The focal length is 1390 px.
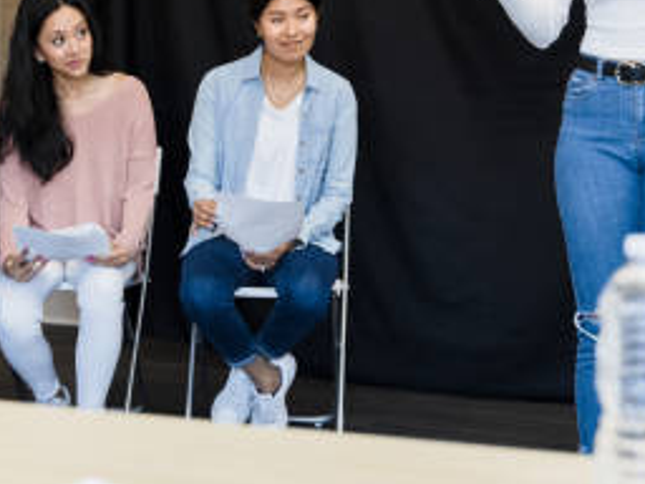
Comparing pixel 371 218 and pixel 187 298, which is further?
pixel 371 218

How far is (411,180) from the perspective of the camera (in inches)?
168

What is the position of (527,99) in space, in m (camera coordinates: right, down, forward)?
(0.61, -0.42, 4.15)

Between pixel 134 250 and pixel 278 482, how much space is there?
245 cm

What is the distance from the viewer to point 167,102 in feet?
14.8

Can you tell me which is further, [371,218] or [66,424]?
[371,218]

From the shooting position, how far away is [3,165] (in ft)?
12.1

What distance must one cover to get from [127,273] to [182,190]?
37.5 inches

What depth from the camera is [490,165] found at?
421cm

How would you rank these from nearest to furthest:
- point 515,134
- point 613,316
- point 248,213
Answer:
point 613,316 < point 248,213 < point 515,134

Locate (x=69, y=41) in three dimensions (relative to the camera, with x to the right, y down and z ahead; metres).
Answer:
(-0.68, -0.53, 3.67)

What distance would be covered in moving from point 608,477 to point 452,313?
311cm

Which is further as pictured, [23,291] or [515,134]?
[515,134]

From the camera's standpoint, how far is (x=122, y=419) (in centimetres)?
145

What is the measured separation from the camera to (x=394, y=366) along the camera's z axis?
4.40m

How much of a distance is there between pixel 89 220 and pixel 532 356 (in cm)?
144

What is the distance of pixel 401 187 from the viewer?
14.1 ft

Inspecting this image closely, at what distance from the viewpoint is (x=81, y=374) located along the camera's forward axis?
139 inches

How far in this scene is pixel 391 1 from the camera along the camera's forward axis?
13.9 feet

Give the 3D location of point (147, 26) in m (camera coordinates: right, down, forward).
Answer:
(-0.57, -0.71, 4.52)

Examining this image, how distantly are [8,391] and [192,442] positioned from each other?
9.77ft

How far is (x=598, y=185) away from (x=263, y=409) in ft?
4.22

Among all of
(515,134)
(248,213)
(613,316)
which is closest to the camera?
(613,316)
